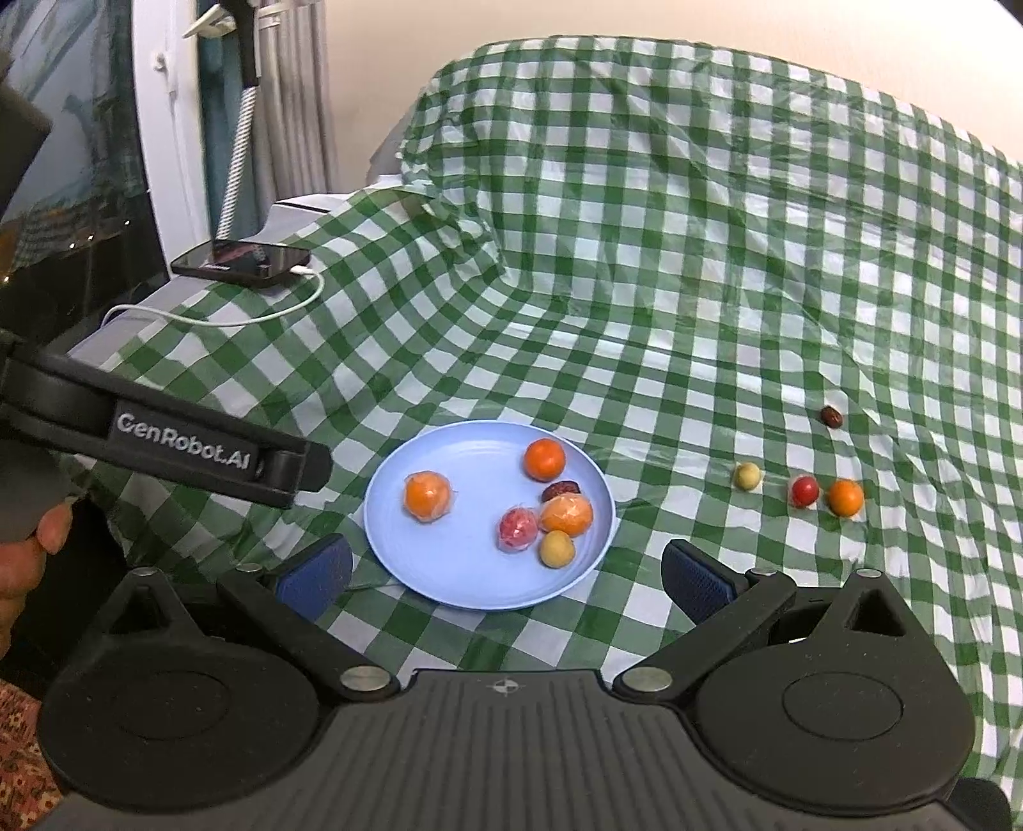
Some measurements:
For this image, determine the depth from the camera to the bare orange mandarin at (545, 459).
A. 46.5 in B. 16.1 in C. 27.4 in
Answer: B
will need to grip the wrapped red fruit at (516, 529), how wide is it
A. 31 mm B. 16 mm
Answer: A
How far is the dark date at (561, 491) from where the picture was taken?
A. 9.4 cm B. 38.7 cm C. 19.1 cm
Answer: B
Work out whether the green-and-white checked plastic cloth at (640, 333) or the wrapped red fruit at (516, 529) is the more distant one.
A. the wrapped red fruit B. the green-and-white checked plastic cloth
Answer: B
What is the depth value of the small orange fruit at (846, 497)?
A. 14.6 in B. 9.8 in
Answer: A
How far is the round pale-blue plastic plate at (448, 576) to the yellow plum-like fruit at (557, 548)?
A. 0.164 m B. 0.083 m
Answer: B
